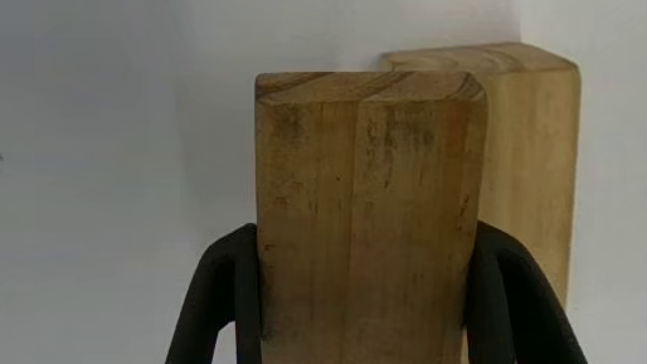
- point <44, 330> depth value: 0.23 metres
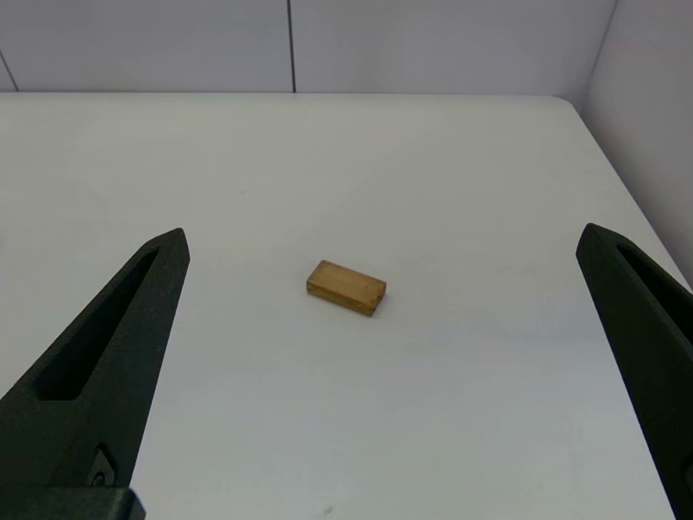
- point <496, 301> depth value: 0.45 metres
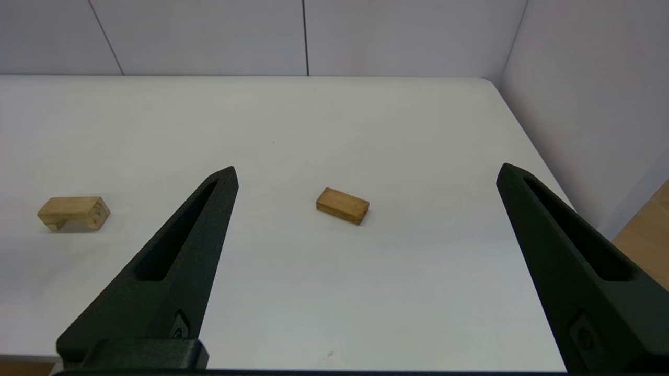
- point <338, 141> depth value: 0.57 metres
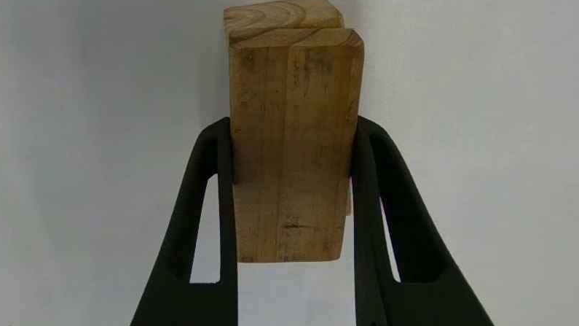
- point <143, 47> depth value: 0.13 metres
